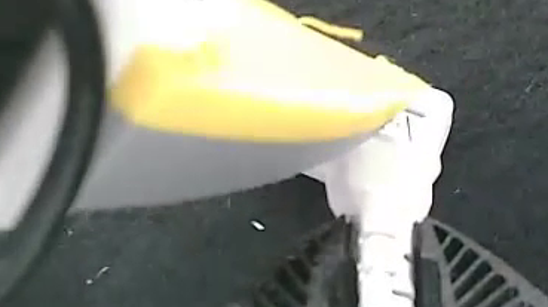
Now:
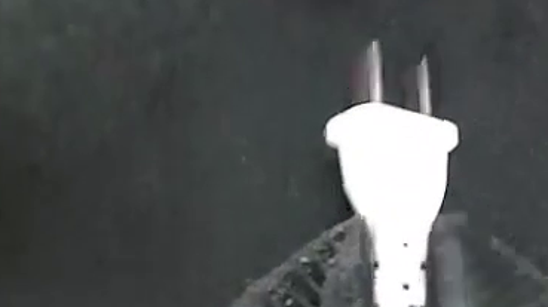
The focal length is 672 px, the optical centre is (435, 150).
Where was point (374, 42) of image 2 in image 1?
hidden
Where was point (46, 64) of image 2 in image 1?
out of view
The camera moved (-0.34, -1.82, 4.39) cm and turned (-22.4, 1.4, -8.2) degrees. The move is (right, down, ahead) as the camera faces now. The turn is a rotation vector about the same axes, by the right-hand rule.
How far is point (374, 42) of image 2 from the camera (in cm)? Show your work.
In image 1: hidden, so can't triangulate
Estimated depth ≈ 13.6 cm
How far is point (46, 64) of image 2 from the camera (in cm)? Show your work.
In image 1: out of view, so can't triangulate
Estimated depth ≈ 13.0 cm
